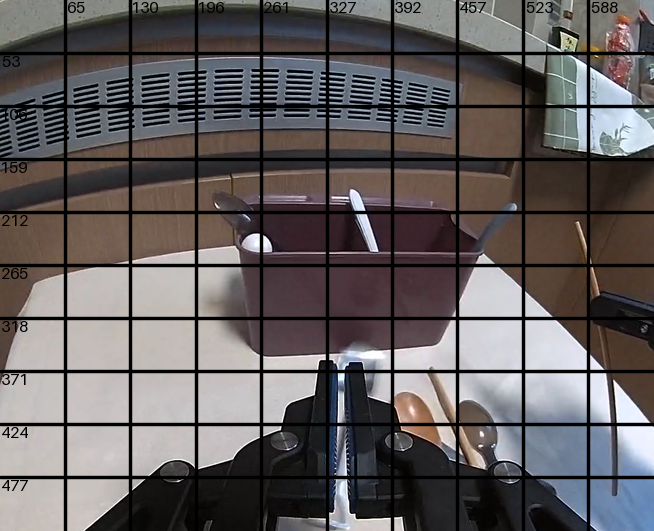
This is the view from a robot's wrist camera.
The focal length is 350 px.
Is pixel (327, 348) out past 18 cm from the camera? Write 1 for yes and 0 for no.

1

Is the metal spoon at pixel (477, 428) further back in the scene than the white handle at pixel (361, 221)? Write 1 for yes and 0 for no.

0

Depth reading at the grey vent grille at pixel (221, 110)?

32.6 cm.

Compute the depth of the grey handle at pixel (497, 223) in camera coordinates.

24.6 cm.

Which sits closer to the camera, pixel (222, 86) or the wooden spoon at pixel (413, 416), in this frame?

The wooden spoon at pixel (413, 416).

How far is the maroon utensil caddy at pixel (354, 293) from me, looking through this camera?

25.7 cm.

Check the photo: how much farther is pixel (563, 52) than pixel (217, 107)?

6.2 cm.

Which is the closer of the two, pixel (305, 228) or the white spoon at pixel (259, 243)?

The white spoon at pixel (259, 243).

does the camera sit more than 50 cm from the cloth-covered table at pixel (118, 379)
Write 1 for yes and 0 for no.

0

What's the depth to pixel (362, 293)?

25.8 cm.

